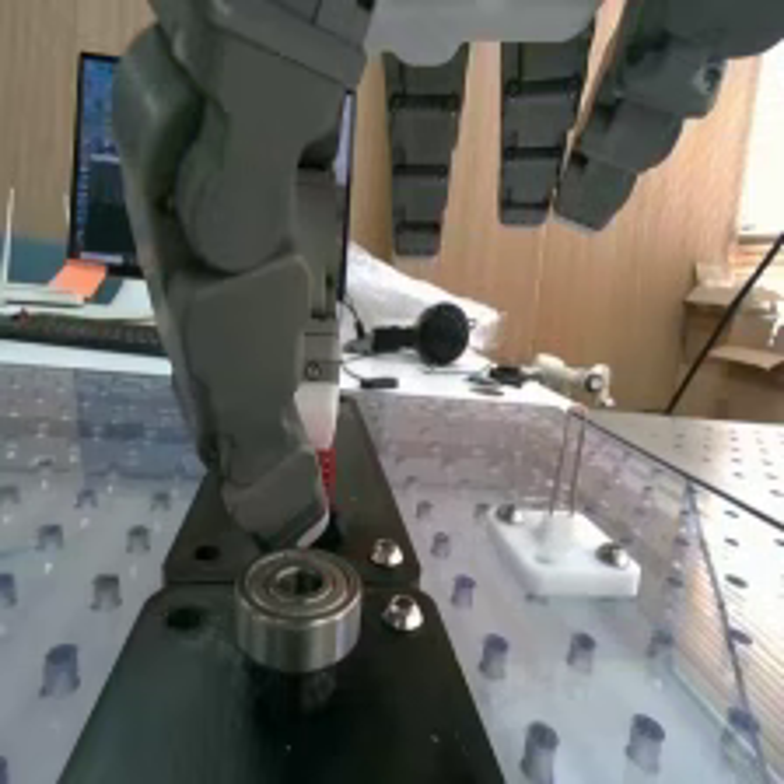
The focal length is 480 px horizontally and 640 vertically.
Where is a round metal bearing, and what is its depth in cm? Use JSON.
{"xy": [302, 614], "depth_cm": 8.3}
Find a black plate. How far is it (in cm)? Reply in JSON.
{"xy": [393, 701], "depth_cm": 9.1}
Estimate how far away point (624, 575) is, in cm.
15.0
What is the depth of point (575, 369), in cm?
285.2
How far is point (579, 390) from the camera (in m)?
2.712
